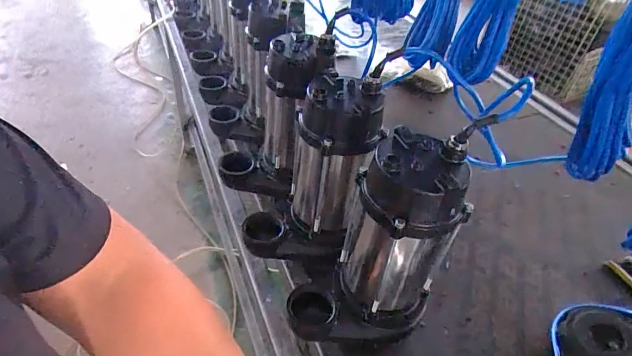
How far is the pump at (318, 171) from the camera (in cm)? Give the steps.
Edge pixels: (352, 78), (283, 259)
True size ≈ 31.2 cm
Apparent size = √((352 - 283)² + (259 - 78)²) = 194 px
Focal length ≈ 390 px
Distance = focal length × true size / apparent size = 390 × 31.2 / 194 = 62.7 cm
